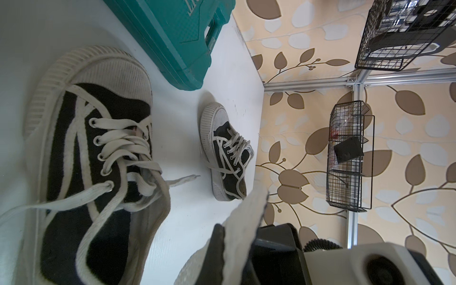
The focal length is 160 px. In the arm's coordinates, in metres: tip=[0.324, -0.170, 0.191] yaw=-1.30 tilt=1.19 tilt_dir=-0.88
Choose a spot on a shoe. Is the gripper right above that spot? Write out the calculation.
Shoe: at (228, 151)
Where the gripper would land: (76, 188)
Error right in the picture ≈ 0.237 m
Error up in the picture ≈ 0.009 m
Picture right, in the arm's axes = (cos(yaw), sin(yaw)) = (cos(-1.30), sin(-1.30)) = (0.267, -0.964)
Picture up, in the arm's axes = (-sin(yaw), cos(yaw)) = (0.964, 0.267)
Move = error right × picture right + error up × picture up = 0.237 × (0.267, -0.964) + 0.009 × (0.964, 0.267) = (0.072, -0.226) m
Target = tip + move = (0.324, -0.170) + (0.072, -0.226) = (0.396, -0.396) m
Length of the move = √(0.072² + (-0.226)²) = 0.237 m
Lined up (within 0.02 m)? 0.237 ≥ 0.02, so no
